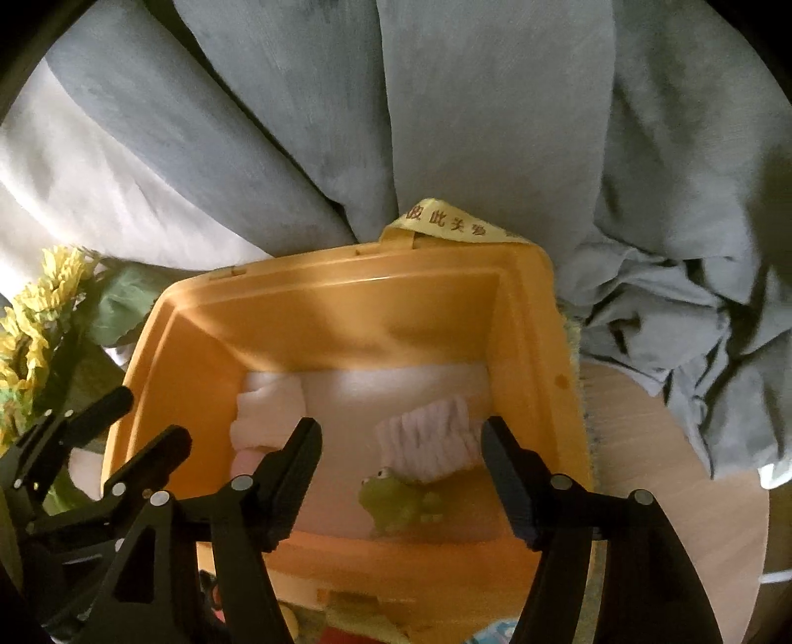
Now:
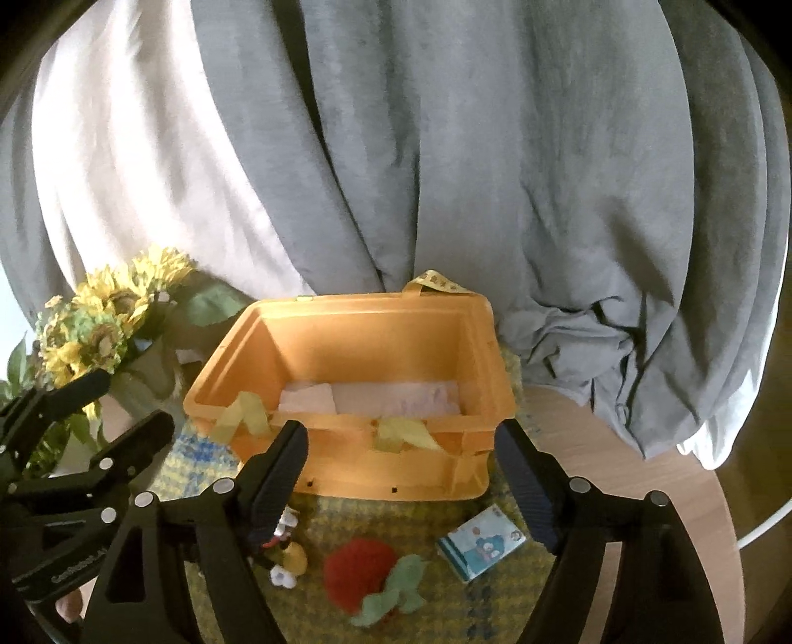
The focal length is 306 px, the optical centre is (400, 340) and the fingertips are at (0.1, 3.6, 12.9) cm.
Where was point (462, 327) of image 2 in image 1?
[498, 292]
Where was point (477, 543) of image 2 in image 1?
[498, 629]
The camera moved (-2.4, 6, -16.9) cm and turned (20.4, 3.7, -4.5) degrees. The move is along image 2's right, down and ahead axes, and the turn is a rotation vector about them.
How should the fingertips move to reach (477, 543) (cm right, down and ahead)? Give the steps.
In image 1: (498, 629)
Lens distortion: too large to triangulate
Depth by eye ≈ 22.7 cm
Right of the camera ≈ 7.0 cm
Down from the camera ≈ 18.4 cm
Offset = (right, down, depth) − fingertips = (7.0, 18.4, 22.7) − (0.1, 3.6, 12.9) = (6.9, 14.8, 9.8) cm
Between the fingers? no
